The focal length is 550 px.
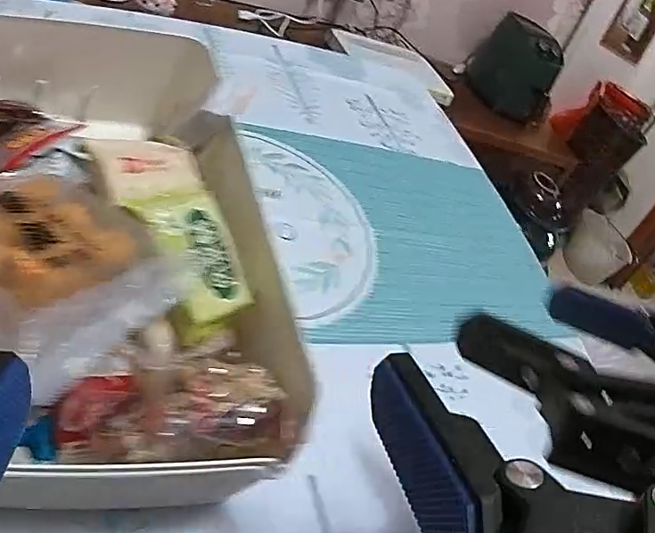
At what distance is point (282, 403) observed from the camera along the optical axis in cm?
23.1

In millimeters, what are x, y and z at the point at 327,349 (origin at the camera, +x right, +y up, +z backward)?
(1, -54, -354)

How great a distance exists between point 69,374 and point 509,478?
13.4 centimetres

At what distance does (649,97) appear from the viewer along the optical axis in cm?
183.4

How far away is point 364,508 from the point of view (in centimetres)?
29.1

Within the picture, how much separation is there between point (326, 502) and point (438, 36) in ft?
5.463

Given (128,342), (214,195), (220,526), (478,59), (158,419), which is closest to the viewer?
(158,419)

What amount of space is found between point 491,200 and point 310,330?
315 mm

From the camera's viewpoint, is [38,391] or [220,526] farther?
[220,526]

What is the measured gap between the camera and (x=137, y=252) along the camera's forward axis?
214 millimetres

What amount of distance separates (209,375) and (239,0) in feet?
4.690

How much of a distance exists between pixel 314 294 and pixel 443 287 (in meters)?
0.124

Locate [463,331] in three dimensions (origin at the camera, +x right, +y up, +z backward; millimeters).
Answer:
(45, -21, -175)

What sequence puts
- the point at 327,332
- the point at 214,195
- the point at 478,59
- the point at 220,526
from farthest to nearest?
the point at 478,59 → the point at 327,332 → the point at 214,195 → the point at 220,526

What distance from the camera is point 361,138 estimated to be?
0.550 metres

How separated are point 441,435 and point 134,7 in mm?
1310

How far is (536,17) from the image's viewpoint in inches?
66.77

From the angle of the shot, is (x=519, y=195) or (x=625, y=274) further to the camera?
(x=625, y=274)

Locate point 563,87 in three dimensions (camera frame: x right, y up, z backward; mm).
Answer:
(917, 626, -1852)

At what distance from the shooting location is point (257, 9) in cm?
141.4

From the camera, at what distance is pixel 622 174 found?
1973mm

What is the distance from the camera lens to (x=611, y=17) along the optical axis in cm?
168.0

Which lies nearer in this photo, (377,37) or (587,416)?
(587,416)
